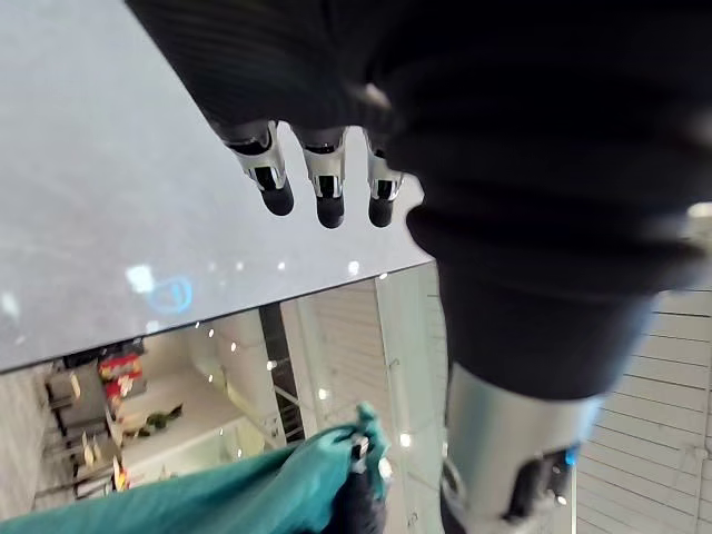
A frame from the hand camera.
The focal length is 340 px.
What's the depth of the surface at (685, 460) in this frame?

Depth: 124.2 cm.

Camera-to-surface at (101, 346) range?

Close to 45.6 cm.

Please verify whether the lens is less than 15 cm from the surface at (521, 494). Reply YES or NO.

YES

Okay, the surface at (336, 205) versus the surface at (384, 135): which one's closer to the camera?

The surface at (384, 135) is closer to the camera.

Checking: how far is the surface at (466, 343) from my camera right now?

Around 7.8 cm.

The surface at (292, 235) — depth?

Roughly 64.2 cm from the viewpoint.

